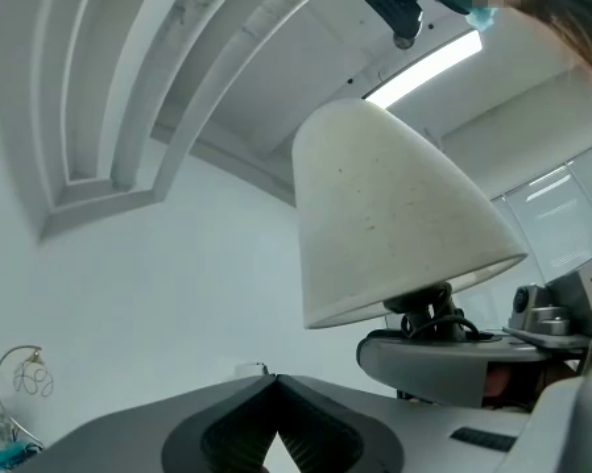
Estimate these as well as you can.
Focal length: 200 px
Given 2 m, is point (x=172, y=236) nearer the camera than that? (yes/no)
Yes.
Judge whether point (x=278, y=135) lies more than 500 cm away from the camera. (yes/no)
No.
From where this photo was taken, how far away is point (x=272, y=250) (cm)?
149.6 cm.
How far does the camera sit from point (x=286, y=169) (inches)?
101.9 in.
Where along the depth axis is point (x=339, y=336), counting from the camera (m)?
1.595 m.
